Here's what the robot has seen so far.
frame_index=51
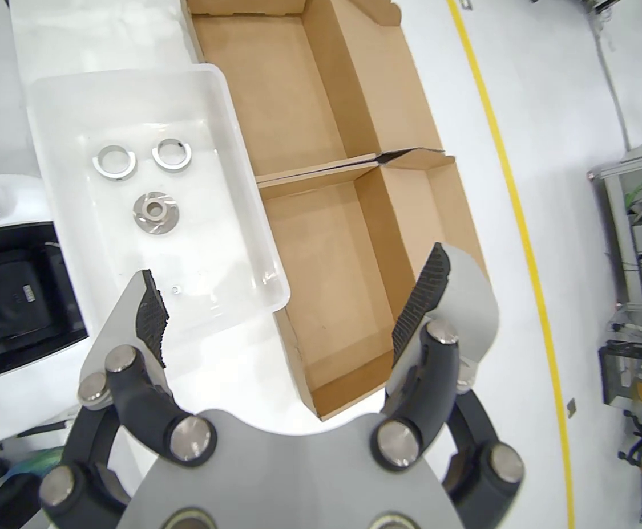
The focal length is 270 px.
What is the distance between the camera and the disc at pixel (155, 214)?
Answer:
About 336 mm.
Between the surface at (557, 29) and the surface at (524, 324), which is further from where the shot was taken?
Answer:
The surface at (557, 29).
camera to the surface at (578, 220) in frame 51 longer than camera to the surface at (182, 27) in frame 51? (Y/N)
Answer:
Y.
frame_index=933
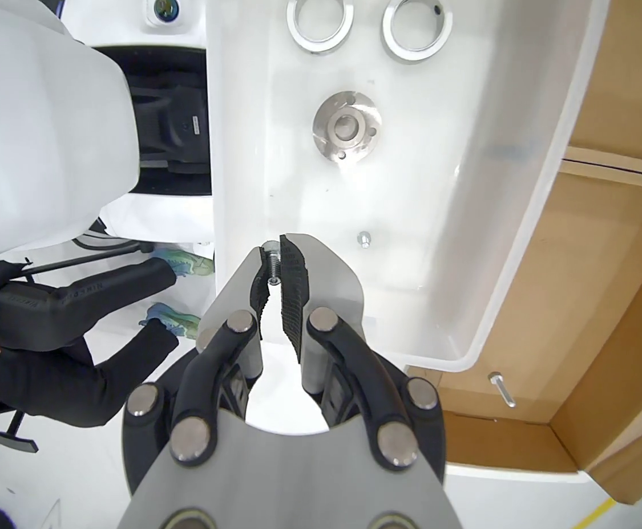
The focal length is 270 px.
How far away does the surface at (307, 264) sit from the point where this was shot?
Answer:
About 107 mm.
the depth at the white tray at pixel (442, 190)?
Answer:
About 244 mm.
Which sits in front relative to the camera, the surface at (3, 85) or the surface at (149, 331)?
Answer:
The surface at (3, 85).
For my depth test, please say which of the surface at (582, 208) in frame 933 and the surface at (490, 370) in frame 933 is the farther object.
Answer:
The surface at (490, 370) in frame 933.
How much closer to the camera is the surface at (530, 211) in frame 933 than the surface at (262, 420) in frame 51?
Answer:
238 mm.
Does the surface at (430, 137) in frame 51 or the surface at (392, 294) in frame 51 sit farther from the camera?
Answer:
The surface at (430, 137) in frame 51.
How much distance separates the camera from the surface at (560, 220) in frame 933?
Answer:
About 249 mm.
